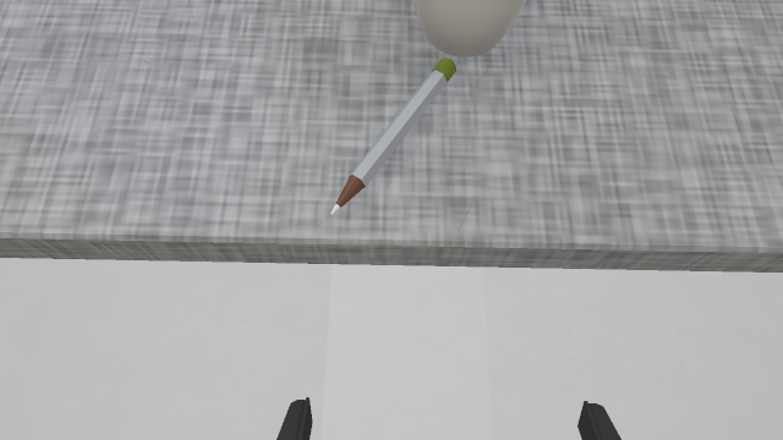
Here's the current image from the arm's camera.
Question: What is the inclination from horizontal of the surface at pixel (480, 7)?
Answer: 88 deg

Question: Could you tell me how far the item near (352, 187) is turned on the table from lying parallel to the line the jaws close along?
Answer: 57 deg

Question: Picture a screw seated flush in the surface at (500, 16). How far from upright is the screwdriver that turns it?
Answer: 84 deg

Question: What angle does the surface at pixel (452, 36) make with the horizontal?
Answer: 78 deg

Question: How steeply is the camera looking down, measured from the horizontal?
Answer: 66 deg

